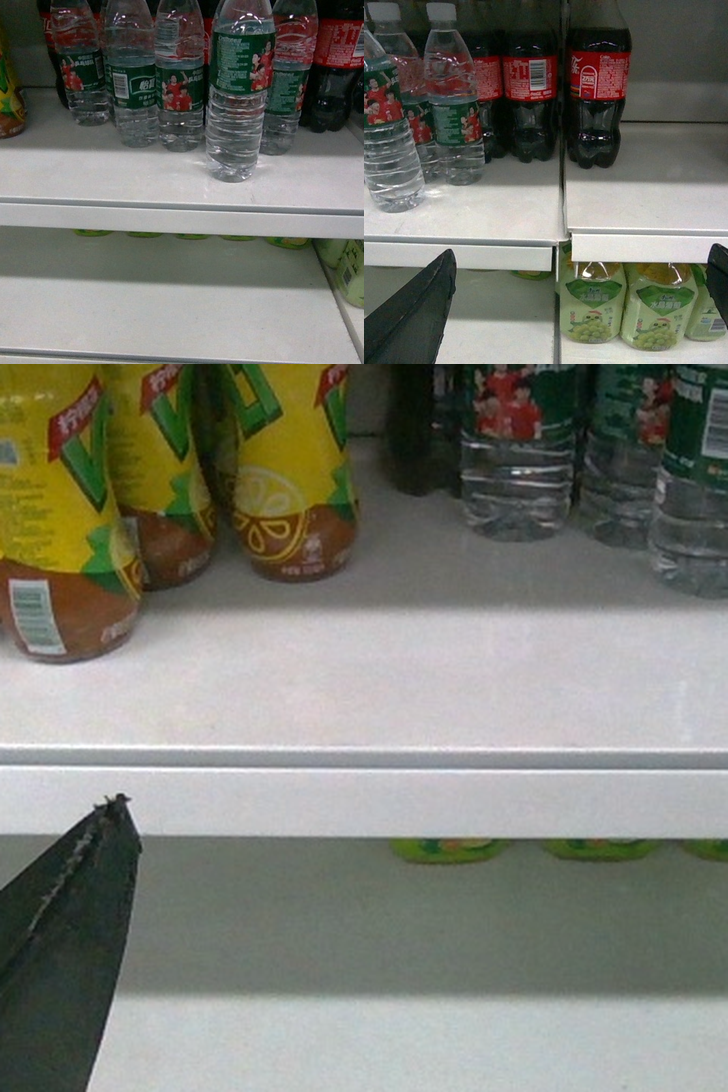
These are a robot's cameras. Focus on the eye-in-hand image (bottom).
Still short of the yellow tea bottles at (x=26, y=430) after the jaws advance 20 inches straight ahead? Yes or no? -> no
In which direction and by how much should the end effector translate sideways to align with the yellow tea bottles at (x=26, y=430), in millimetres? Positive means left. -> 150
